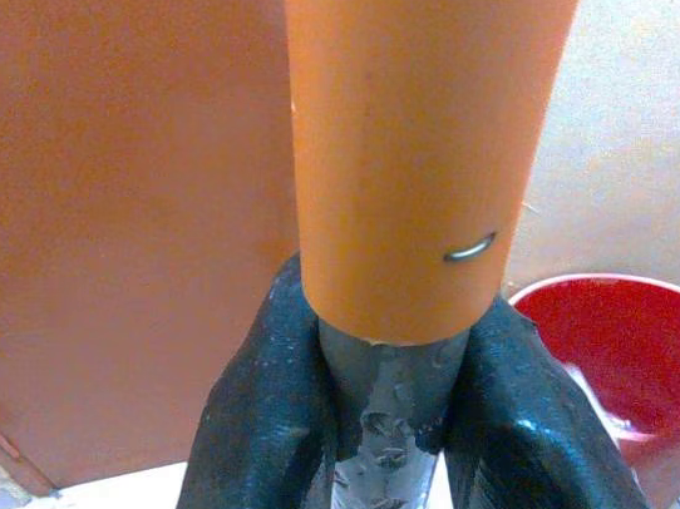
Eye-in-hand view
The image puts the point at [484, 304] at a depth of 2.5 in.
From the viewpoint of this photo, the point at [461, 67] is 1.9 in away.
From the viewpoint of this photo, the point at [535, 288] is 27.4 in away.
